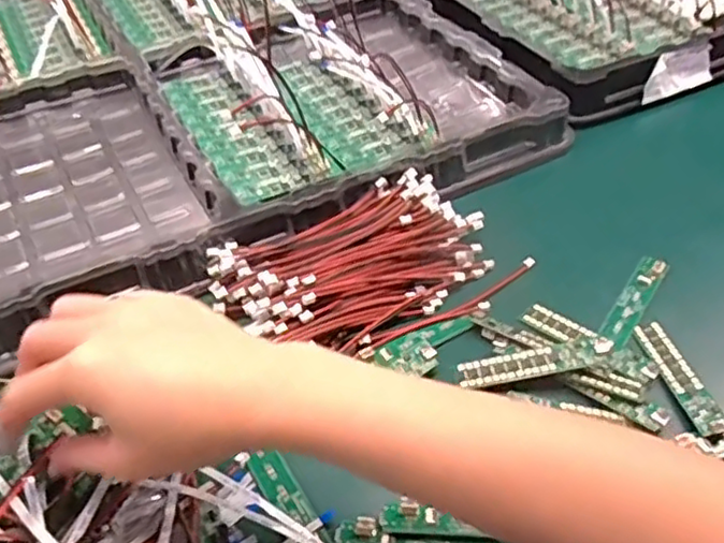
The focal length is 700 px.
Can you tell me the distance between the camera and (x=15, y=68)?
2.109ft

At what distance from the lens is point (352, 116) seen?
1.863 feet

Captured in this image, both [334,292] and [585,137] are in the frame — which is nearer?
[334,292]

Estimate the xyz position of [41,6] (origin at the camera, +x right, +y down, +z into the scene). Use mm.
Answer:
(-327, -269, 727)

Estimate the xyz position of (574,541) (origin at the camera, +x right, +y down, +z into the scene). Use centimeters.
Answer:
(7.6, 9.7, 24.7)

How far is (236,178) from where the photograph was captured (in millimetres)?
516

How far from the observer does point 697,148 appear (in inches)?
21.54

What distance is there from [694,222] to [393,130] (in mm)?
229

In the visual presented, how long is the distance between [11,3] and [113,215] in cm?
38.5

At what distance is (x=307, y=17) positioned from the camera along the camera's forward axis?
0.626 metres

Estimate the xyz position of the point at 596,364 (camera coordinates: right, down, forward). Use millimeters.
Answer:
(130, 51, 385)

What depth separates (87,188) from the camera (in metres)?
0.532

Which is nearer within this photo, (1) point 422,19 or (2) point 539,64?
(2) point 539,64

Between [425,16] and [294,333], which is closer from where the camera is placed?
[294,333]

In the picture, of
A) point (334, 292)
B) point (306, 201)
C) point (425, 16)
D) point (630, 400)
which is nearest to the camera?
point (630, 400)

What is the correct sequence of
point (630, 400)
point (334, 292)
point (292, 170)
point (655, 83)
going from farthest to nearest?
point (655, 83) > point (292, 170) > point (334, 292) > point (630, 400)

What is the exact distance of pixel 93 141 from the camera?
574mm

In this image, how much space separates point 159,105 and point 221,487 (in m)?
0.334

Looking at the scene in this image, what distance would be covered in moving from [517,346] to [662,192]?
0.192m

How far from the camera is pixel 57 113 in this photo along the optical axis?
608 mm

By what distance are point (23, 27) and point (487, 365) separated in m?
0.586

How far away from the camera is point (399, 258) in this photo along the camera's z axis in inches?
17.59
